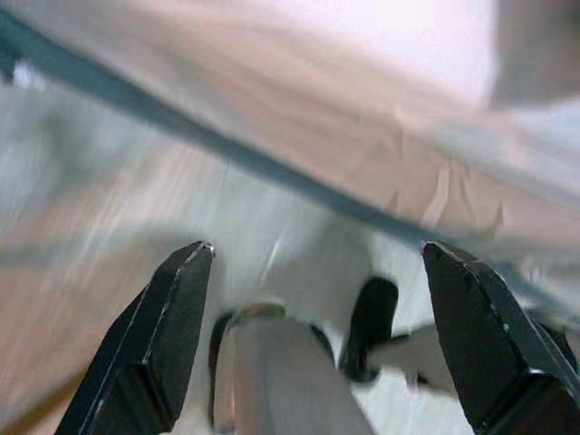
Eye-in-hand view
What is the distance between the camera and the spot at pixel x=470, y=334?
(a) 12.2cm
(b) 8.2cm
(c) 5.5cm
b
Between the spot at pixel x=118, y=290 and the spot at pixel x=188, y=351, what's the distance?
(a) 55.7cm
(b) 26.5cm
a
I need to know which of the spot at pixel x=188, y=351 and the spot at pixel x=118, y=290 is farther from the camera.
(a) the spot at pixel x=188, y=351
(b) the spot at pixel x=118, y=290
b
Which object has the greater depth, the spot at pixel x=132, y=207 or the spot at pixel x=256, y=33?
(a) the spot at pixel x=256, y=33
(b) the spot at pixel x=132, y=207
b
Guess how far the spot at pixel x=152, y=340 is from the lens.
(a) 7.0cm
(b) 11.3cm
a
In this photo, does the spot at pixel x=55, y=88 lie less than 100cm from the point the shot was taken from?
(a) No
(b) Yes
b
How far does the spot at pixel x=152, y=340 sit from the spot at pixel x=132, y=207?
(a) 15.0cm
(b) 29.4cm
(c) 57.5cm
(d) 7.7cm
c
